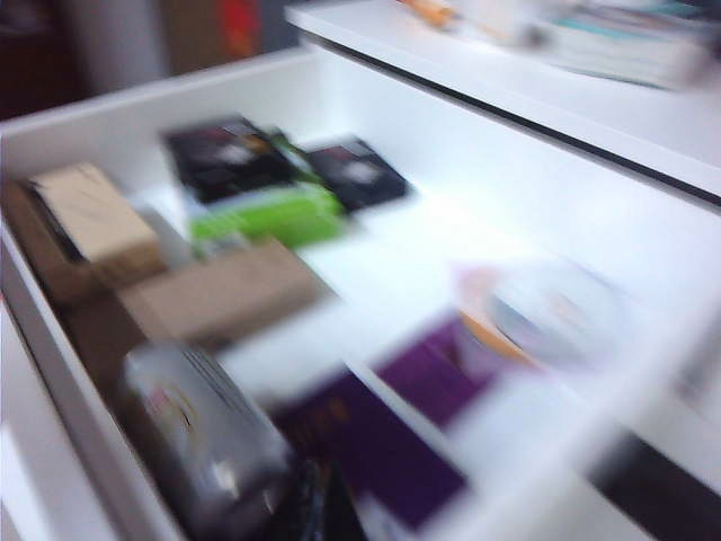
farther item, the point at (x=34, y=417) vs the point at (x=446, y=503)	the point at (x=446, y=503)
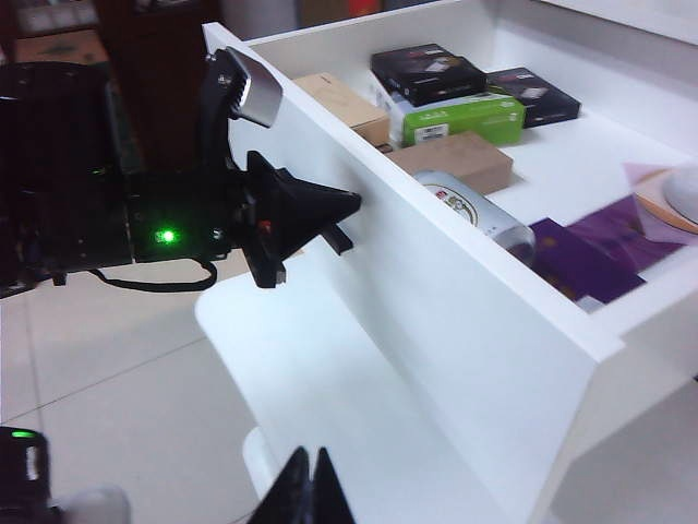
farther item, the point at (x=613, y=39) vs the point at (x=654, y=301)	the point at (x=613, y=39)
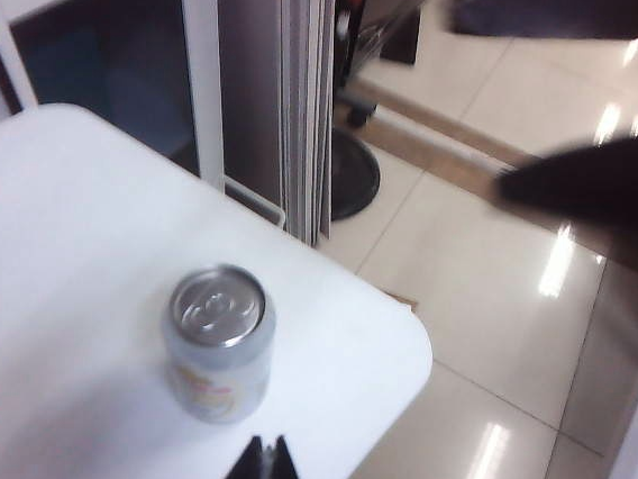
farther item, the point at (x=219, y=162) vs the point at (x=230, y=461)	the point at (x=219, y=162)
